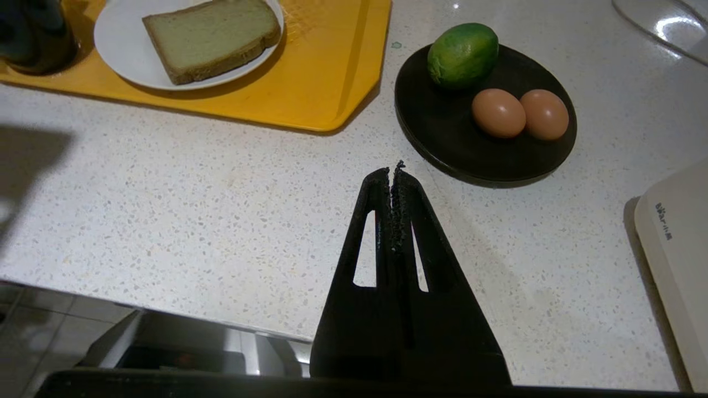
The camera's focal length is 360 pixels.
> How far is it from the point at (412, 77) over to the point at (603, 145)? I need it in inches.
9.0
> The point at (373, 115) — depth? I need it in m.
0.390
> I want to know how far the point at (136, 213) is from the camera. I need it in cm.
31.9
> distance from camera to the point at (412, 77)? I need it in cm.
40.1
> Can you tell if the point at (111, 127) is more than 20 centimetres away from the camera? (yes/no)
yes
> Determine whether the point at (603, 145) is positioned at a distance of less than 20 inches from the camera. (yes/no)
yes
